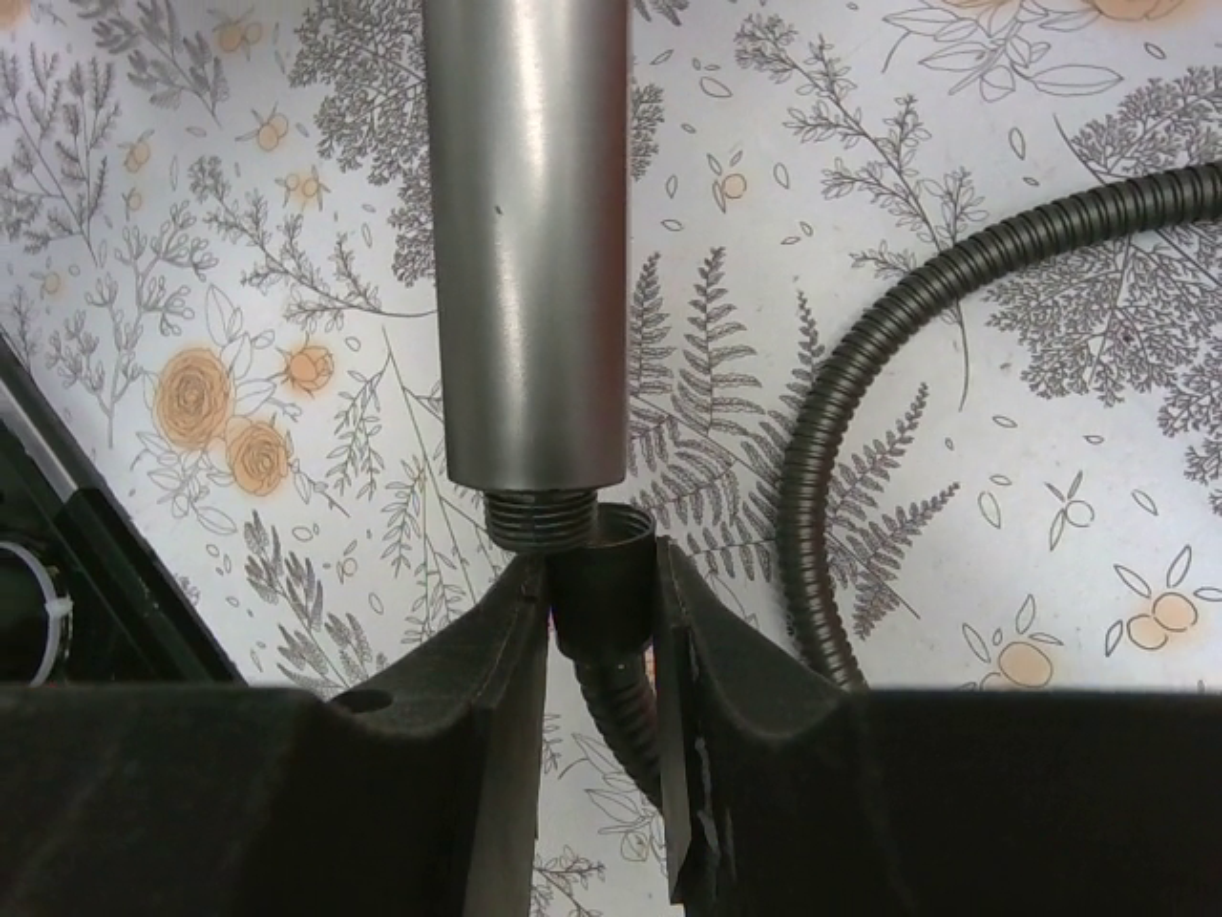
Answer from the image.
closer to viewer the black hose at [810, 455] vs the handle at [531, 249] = the handle
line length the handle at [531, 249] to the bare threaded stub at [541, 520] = 43 mm
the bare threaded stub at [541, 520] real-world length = 18 mm
